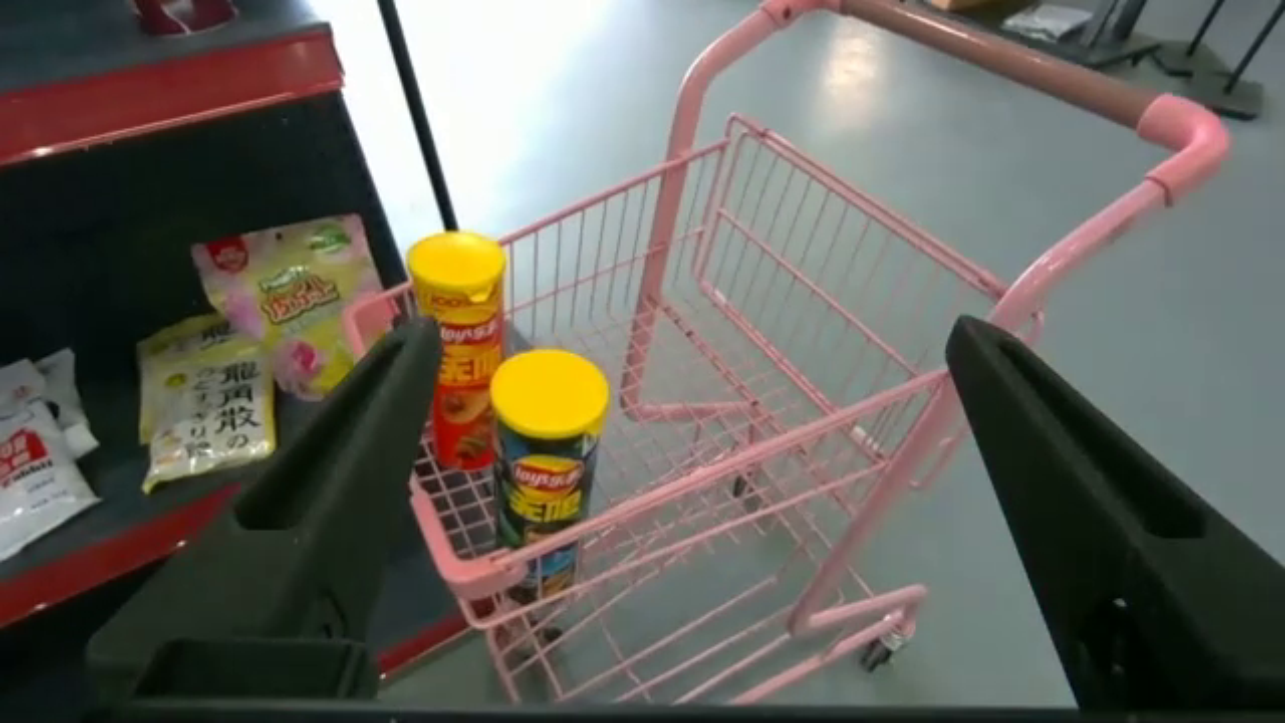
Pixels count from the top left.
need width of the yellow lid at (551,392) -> 6.6 centimetres
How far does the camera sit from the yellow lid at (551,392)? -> 37.3 centimetres
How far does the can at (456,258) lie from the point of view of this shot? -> 47.3 centimetres
